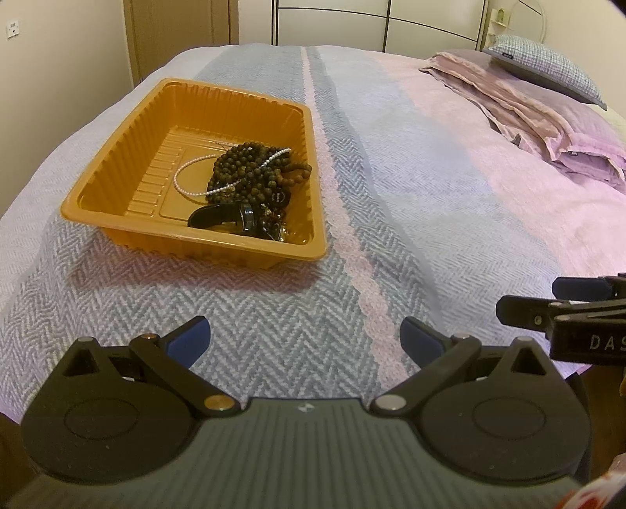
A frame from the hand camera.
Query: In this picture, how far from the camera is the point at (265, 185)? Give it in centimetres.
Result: ~28.2 cm.
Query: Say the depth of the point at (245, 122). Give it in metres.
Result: ~0.375 m.
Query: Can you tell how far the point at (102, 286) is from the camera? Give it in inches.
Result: ~7.6 in.
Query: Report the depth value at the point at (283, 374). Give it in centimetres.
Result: ~17.1 cm.
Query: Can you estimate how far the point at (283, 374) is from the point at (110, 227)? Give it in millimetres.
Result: ~157 mm.
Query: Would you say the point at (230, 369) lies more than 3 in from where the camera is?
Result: Yes.
